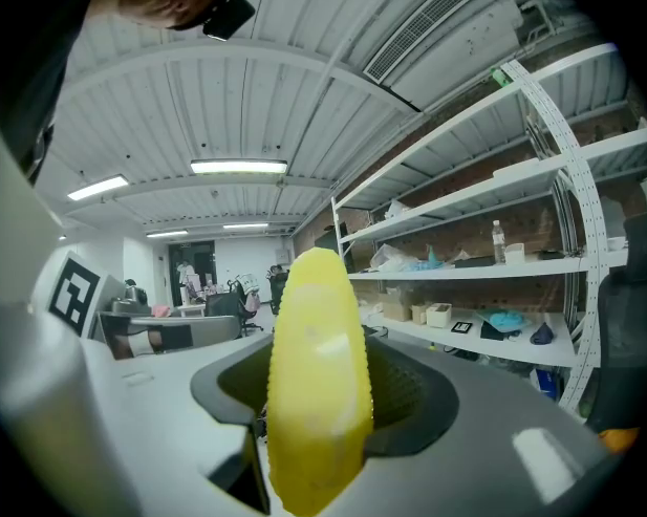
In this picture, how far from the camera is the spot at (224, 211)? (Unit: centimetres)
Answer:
346.9 cm
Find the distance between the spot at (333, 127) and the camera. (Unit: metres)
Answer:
1.606 m
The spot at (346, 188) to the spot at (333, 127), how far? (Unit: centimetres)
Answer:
106.0 cm
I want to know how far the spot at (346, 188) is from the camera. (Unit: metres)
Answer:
2.548 m
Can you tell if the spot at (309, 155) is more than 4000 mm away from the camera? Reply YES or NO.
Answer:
NO
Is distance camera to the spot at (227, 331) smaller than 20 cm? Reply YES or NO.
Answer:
YES
